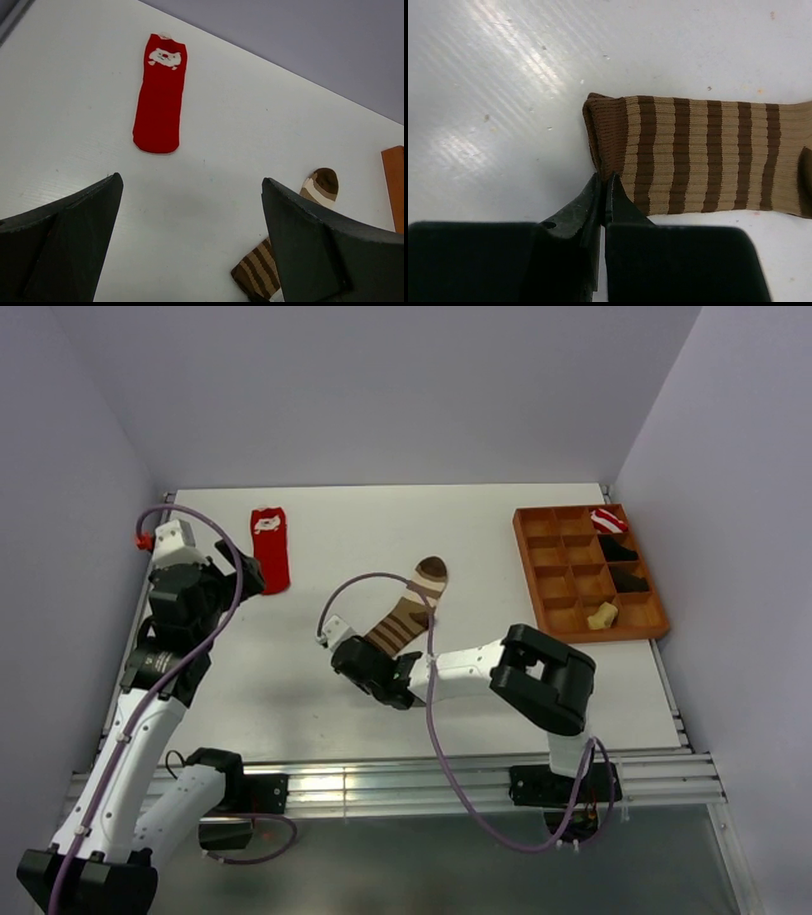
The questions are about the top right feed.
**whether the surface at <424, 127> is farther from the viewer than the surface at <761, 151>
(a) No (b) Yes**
a

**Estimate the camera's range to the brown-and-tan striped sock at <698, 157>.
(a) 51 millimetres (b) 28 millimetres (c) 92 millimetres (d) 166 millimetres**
d

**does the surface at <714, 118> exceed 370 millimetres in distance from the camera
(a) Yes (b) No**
b

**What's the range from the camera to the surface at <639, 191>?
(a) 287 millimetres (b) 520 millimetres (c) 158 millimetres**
c

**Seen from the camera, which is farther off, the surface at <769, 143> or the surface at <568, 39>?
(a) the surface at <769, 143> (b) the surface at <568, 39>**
a

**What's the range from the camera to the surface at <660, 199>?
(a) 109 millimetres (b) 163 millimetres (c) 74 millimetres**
b

